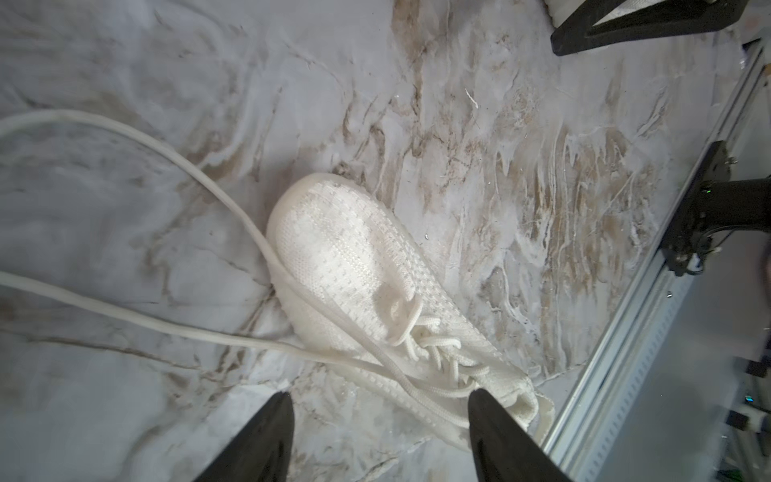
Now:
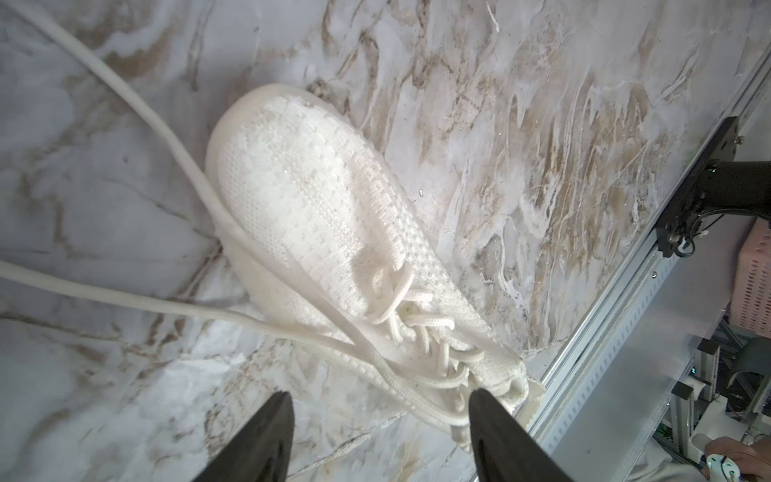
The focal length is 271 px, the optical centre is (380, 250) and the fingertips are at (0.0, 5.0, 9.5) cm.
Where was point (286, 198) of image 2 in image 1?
[322, 251]
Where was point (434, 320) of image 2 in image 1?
[442, 340]
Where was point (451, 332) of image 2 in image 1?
[458, 350]
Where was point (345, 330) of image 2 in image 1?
[371, 350]
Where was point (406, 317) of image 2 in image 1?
[420, 340]
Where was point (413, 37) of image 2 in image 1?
[410, 123]
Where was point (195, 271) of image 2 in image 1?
[253, 311]
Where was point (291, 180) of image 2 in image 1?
[326, 238]
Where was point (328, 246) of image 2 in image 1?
[354, 285]
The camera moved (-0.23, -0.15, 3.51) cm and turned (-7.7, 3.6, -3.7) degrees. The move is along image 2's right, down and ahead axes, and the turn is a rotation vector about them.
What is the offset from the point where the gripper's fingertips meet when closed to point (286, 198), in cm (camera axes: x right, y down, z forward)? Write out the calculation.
In image 1: (322, 251)
Lens distortion: small
With the camera's turn undone = (322, 251) rotated by (7.7, -3.6, 3.7) degrees = (305, 210)
Parallax in x = 305 - 286 = 19 px
Pixels from centre = 305 - 380 = -75 px
Depth = (focal length * move right - pixels from centre * move ahead) / parallax = (271 * (-0.23) - (-75) * 3.51) / 19 = (-62.33 - (-263.25)) / 19 = 200.92 / 19 = 10.6 cm
Right of the camera = (x - centre x) * depth / focal length = (286 - 380) * 10.6 / 271 = -3.7 cm
Down from the camera = (y - centre y) * depth / focal length = (198 - 250) * 10.6 / 271 = -2.0 cm
From the fingertips = (right, down, depth) - fingertips = (-3.7, -2.0, 10.6) - (0.0, 5.0, 9.5) = (-3.7, -7.0, 1.1) cm
Between the fingers? no
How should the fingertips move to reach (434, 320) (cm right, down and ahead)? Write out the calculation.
In image 1: (442, 340)
Lens distortion: small
With the camera's turn undone = (442, 340) rotated by (7.7, -3.6, 3.7) degrees = (418, 303)
Parallax in y = 303 - 320 = -17 px
Pixels from centre = 303 - 250 = 53 px
Depth = (focal length * move down - pixels from centre * move ahead) / parallax = (271 * (-0.15) - 53 * 3.51) / (-17) = (-40.65 - 186.03) / (-17) = -226.68 / (-17) = 13.3 cm
Right of the camera: about 2.7 cm
Down from the camera: about 3.2 cm
From the fingertips = (right, down, depth) - fingertips = (2.7, 3.2, 13.3) - (0.0, 5.0, 9.5) = (2.7, -1.8, 3.8) cm
Between the fingers? no
